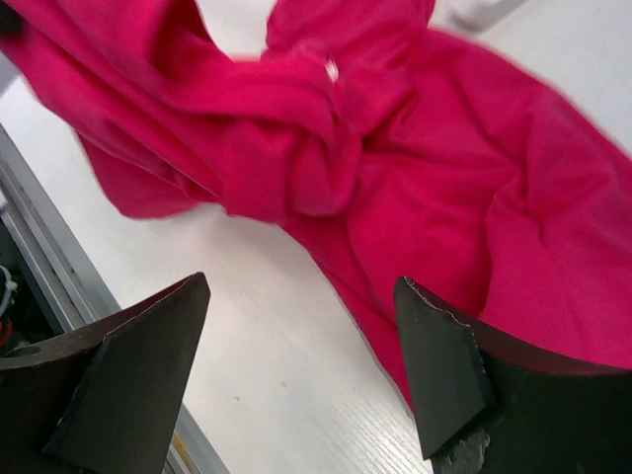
**I'd like the distance from the camera to point (524, 354).**
About 3.0 inches.

**Say the depth of point (373, 296).**
About 10.0 inches.

**the camera and point (382, 75) less than 30 inches apart?**
Yes.

**Tell me how far it is between point (567, 161) and point (125, 87).**
About 9.4 inches.

**Can you estimate how far point (38, 299) is from point (373, 296)?**
About 13.5 inches.

